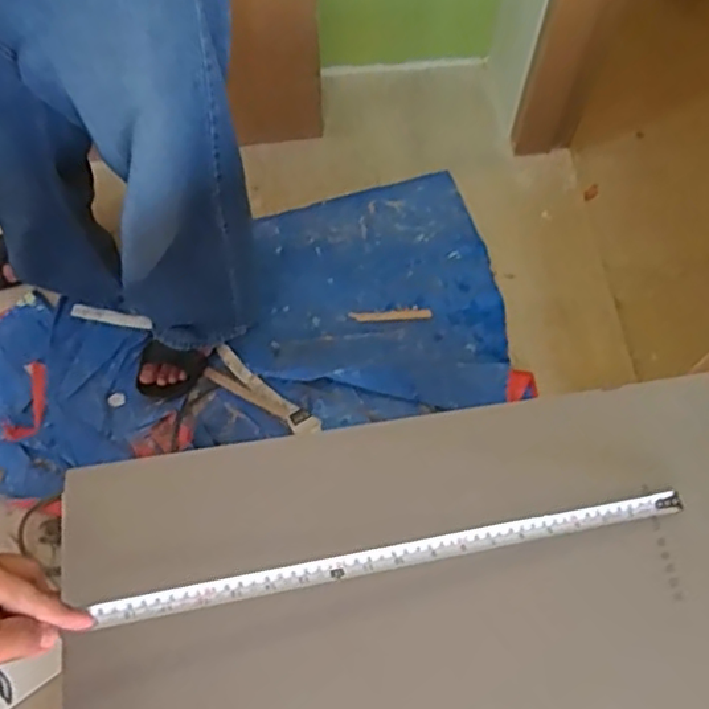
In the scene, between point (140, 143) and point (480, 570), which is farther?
point (140, 143)

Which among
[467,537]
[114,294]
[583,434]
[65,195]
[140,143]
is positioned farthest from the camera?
[114,294]

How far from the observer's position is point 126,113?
2.532 ft

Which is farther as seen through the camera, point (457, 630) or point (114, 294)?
point (114, 294)

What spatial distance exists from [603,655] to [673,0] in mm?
1747

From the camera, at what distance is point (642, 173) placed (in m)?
1.681

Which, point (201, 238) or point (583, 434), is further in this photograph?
point (201, 238)

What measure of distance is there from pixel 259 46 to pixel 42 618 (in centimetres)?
112.9

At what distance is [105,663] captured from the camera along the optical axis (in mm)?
600

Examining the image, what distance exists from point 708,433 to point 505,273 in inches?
34.14

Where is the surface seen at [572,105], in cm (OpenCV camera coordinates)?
(42.2, -48.3, 147.1)

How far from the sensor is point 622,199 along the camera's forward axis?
1685 mm

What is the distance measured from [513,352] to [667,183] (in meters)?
0.566

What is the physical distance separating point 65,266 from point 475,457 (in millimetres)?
863

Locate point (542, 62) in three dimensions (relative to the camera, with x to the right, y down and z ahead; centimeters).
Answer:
(34.4, -53.2, 138.4)

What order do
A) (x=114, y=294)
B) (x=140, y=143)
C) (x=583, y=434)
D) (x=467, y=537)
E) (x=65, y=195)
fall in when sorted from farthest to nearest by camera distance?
(x=114, y=294), (x=65, y=195), (x=140, y=143), (x=583, y=434), (x=467, y=537)

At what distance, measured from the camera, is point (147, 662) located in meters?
0.605

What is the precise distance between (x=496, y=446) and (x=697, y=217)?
118.5 centimetres

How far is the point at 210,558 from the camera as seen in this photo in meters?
0.639

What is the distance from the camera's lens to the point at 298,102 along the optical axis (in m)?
1.518

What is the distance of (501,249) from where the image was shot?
1.540m

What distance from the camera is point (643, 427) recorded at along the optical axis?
0.685m

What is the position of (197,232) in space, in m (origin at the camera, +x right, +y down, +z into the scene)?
(-0.217, -0.169, 1.049)
